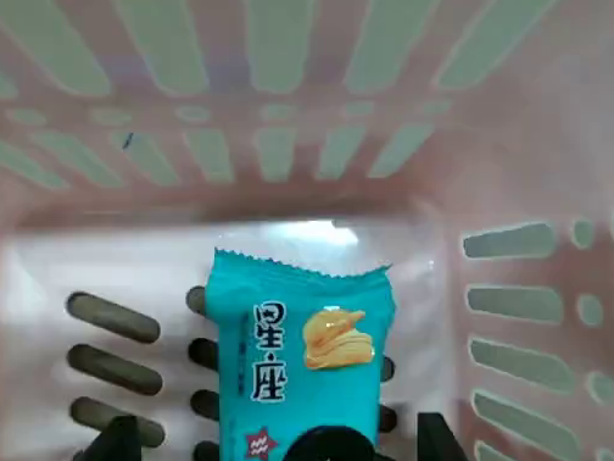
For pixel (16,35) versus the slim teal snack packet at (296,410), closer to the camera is pixel (16,35).
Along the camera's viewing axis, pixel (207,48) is 0.073 m out.
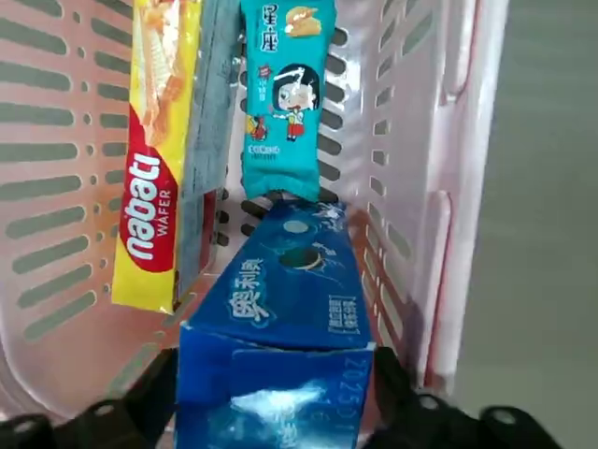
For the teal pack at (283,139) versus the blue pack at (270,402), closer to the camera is the blue pack.
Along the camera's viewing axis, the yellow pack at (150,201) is 0.180 m out.
